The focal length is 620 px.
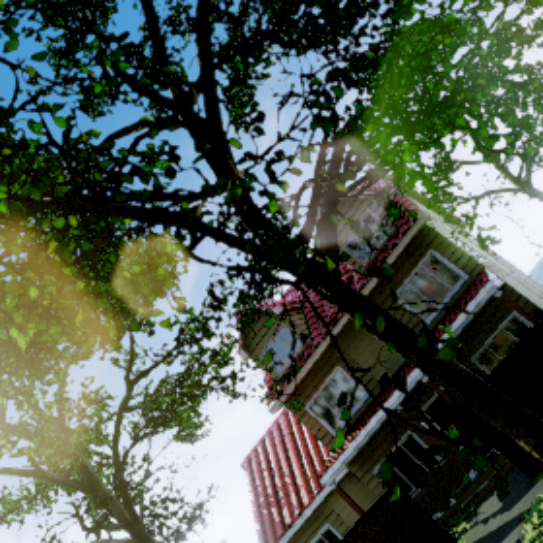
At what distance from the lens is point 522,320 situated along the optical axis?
19.0 m

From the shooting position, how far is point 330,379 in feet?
70.7

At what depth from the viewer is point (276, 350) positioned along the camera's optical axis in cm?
2239

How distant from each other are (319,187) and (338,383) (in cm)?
1102

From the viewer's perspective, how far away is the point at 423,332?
472cm

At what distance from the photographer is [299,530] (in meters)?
23.2

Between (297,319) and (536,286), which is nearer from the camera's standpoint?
(297,319)

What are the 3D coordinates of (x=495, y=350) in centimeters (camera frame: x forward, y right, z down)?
(1937, 667, 230)

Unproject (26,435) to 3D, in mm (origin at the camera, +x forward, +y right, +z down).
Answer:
(20642, -8305, 5439)

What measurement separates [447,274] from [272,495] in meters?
11.1

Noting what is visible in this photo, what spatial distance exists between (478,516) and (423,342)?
43.4 ft

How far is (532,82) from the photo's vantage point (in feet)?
31.8

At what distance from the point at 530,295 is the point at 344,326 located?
19.2 ft

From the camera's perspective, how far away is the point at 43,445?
19.9 metres

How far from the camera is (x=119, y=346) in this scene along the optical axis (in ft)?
27.4

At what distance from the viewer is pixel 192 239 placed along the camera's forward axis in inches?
325

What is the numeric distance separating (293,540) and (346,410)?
66.6ft

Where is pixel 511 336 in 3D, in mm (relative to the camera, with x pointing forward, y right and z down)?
(19166, 7062, 1865)

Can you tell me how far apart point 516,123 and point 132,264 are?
253 inches
